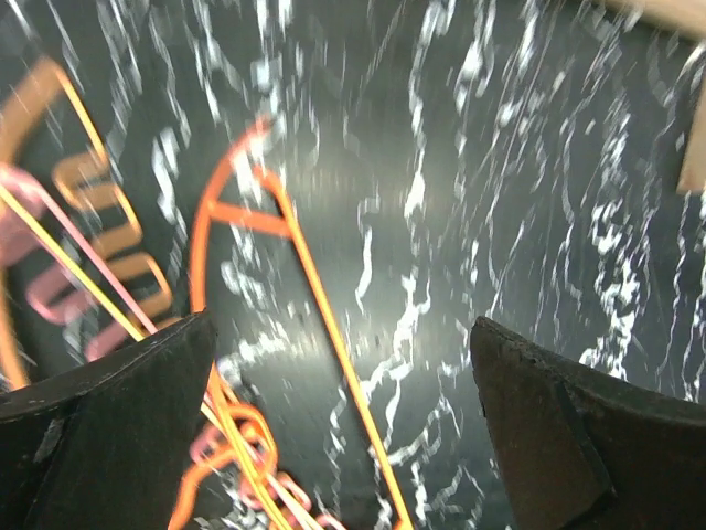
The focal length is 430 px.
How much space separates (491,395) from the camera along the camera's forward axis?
125 millimetres

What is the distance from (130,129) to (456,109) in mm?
231

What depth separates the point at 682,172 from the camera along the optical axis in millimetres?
396

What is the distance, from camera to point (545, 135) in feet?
1.156

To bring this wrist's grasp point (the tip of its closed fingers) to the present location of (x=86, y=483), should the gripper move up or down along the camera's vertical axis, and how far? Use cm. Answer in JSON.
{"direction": "down", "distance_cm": 2.0}

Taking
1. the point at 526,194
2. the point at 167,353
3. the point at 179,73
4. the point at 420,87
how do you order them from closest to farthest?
the point at 167,353, the point at 179,73, the point at 420,87, the point at 526,194

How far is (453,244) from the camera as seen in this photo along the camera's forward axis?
344 millimetres

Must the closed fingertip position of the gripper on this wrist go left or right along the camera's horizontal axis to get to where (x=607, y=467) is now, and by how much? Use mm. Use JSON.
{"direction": "right", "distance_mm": 44}

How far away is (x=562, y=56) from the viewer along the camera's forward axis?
1.138 feet

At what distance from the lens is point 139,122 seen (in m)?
0.274

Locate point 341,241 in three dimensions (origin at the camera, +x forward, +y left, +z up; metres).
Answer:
(0.320, 0.003, 0.020)

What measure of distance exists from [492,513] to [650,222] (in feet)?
1.000

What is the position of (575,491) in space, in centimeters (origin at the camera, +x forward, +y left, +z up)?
(7.9, -4.3, -4.1)

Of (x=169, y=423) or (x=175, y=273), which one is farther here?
(x=175, y=273)

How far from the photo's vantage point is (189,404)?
12.6 centimetres

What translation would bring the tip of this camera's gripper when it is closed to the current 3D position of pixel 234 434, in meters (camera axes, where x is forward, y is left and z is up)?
(0.133, 0.071, -0.090)

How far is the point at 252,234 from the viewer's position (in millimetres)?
302

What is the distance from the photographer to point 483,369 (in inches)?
5.18

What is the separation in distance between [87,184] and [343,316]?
19.3 cm

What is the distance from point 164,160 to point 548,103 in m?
0.299

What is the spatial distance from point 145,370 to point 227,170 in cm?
21.6

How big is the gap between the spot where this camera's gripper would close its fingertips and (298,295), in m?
0.171

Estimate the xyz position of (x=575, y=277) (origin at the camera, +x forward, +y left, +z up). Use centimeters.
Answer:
(38.0, -20.4, -0.9)

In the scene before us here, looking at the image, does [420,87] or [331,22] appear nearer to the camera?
[331,22]

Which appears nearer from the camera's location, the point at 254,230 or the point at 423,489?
the point at 254,230

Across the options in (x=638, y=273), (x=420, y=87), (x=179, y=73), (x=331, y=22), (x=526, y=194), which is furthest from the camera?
(x=638, y=273)

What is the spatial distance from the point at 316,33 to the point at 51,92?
0.171m
